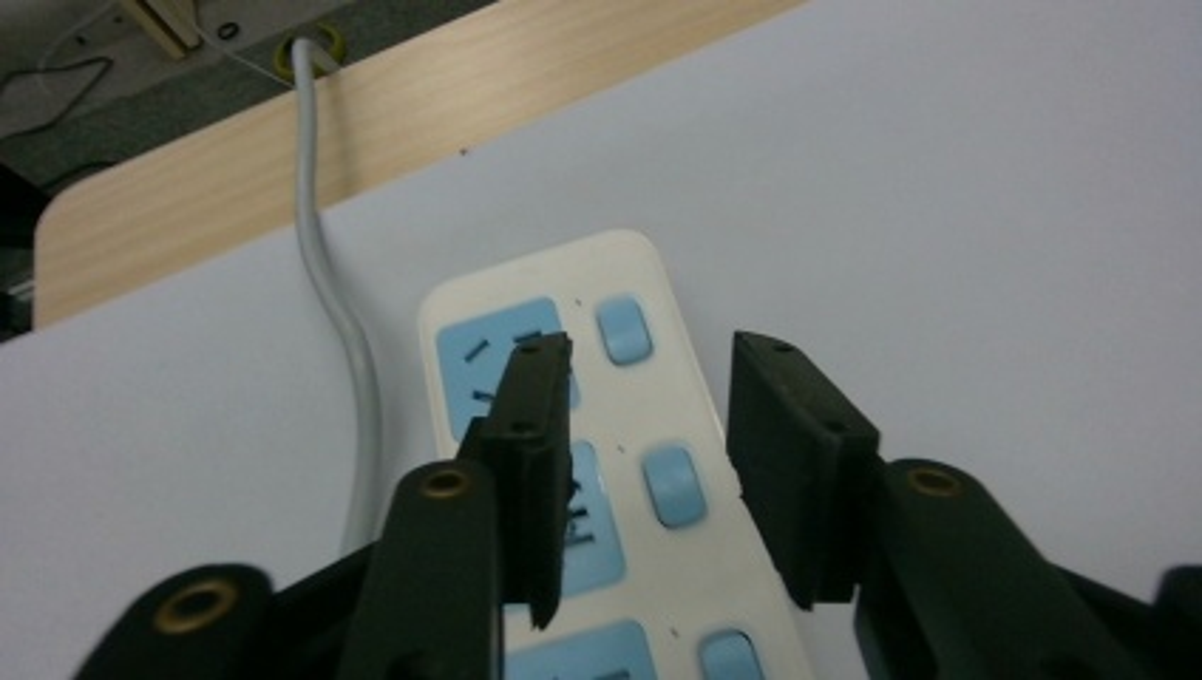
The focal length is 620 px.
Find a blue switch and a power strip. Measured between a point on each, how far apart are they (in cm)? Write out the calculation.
Blue switch: at (673, 483), depth: about 14.4 cm
Power strip: at (695, 415), depth: about 15.2 cm
Offset in the image plane: about 1.6 cm
Depth offset = 15.2 - 14.4 = 0.8 cm
Straight-line distance = sqrt(offset in the image plane^2 + depth offset^2) = sqrt(1.6^2 + 0.8^2) = 1.8 cm
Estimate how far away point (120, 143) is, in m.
1.425
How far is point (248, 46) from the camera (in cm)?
149.6
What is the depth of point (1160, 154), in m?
0.193
